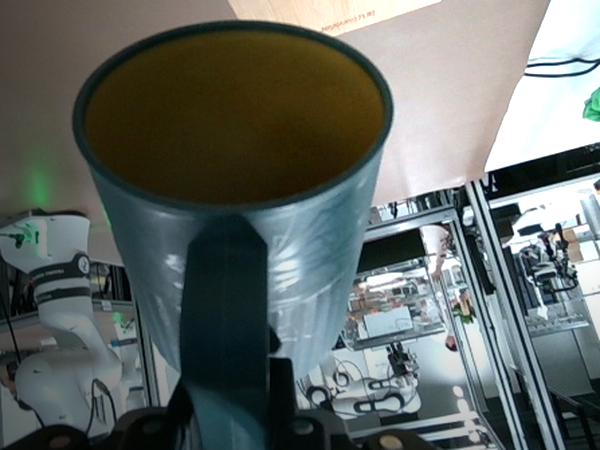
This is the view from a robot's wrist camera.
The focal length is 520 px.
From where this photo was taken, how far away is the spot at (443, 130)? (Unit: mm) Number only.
1163
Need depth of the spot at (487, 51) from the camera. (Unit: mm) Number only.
845
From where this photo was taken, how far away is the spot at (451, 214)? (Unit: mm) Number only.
2174
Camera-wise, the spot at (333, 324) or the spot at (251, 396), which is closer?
spot at (251, 396)
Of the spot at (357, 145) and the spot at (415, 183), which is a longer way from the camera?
spot at (415, 183)
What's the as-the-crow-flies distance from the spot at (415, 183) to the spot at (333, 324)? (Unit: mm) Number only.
1428
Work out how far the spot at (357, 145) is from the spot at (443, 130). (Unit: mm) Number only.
1063
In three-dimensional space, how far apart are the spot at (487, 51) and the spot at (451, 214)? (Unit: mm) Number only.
1386
